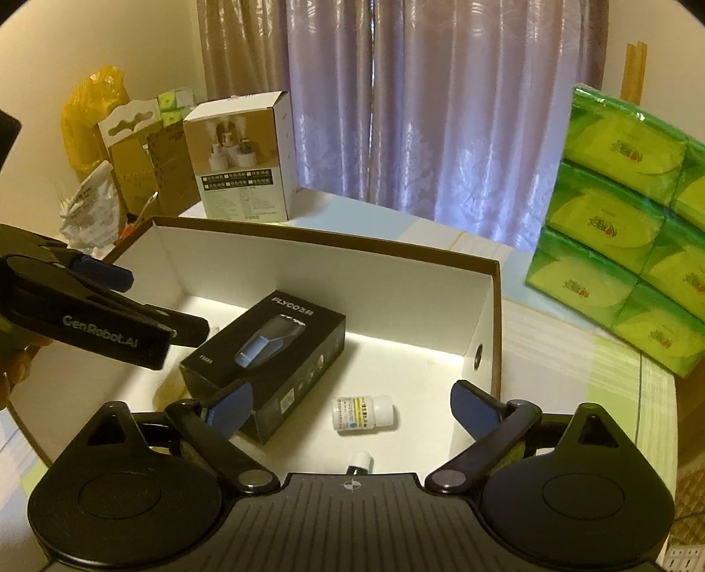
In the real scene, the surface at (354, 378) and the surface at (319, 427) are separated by 5.7 cm, point to point.
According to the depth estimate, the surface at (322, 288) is 29.3 cm from the camera.
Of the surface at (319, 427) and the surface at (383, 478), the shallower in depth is the surface at (383, 478).
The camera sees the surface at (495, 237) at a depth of 127.1 cm.
